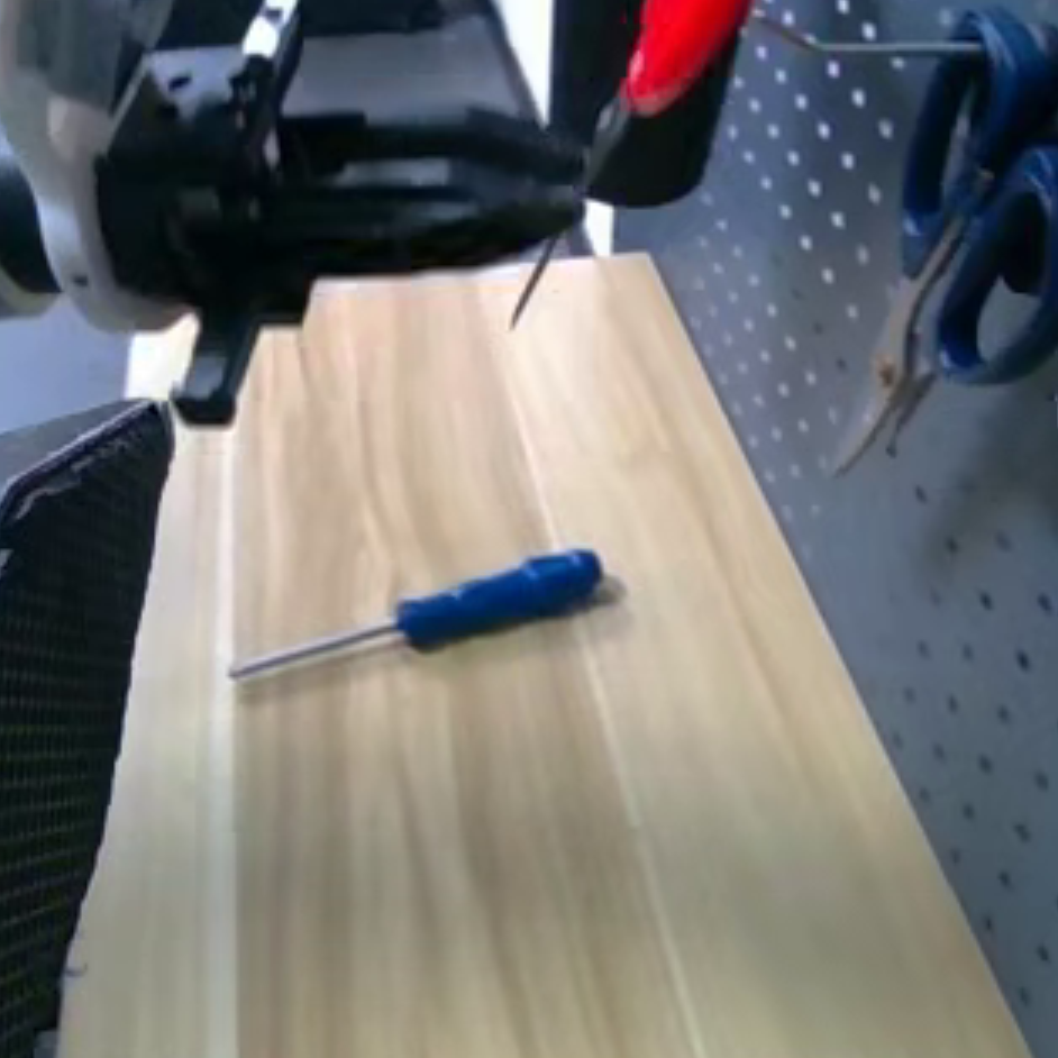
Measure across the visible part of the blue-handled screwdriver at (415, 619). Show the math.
True size ~ 14.3 cm
Opposite edges: (238, 666), (601, 572)
Size in pixels = sqrt((601 - 238)**2 + (666 - 572)**2) = 375 px
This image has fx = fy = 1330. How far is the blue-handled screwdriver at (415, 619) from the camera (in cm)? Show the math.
Depth = focal length * true size / size in pixels = 1330 * 14.3 / 375 = 50.7 cm
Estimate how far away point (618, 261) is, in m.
0.735
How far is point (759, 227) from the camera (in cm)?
56.0
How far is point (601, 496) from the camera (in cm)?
57.5
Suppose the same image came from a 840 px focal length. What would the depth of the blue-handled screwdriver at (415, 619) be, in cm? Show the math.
Depth = focal length * true size / size in pixels = 840 * 14.3 / 375 = 32.0 cm
